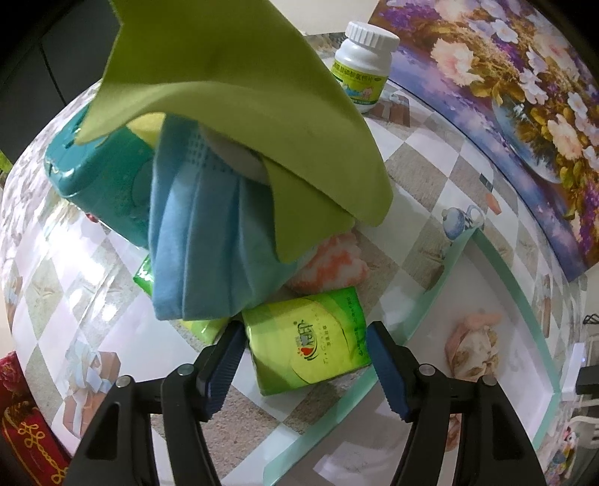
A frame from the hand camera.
The green tissue pack at (309, 338) lies at roughly 0.113 m from the camera.
Between pixel (229, 229) and the pale green tray at (455, 251), the object deeper in the scene is the pale green tray at (455, 251).
Looking through the camera, pixel (491, 239) is about 0.183 m away.
Taking pixel (282, 224) as the reference, pixel (415, 282) is farther away by 0.079 m.
